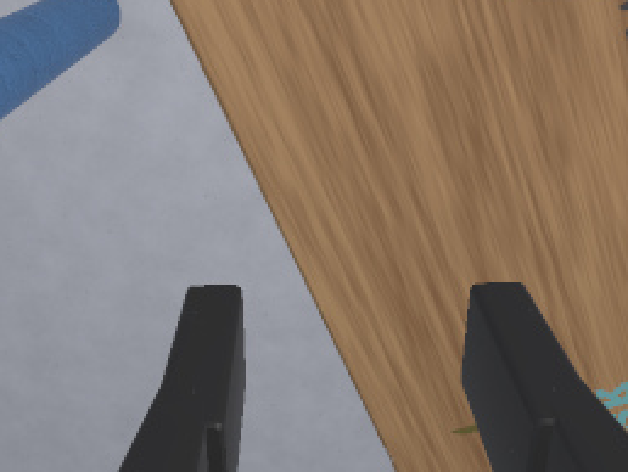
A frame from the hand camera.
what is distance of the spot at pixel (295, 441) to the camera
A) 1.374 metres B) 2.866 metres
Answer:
A)
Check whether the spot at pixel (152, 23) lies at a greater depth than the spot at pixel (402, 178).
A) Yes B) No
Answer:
A)
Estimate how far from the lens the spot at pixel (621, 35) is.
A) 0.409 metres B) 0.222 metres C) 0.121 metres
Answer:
B)
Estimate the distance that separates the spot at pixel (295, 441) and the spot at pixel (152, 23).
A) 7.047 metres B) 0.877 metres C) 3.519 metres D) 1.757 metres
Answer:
B)
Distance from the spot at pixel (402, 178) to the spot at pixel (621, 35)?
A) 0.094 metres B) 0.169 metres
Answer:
A)
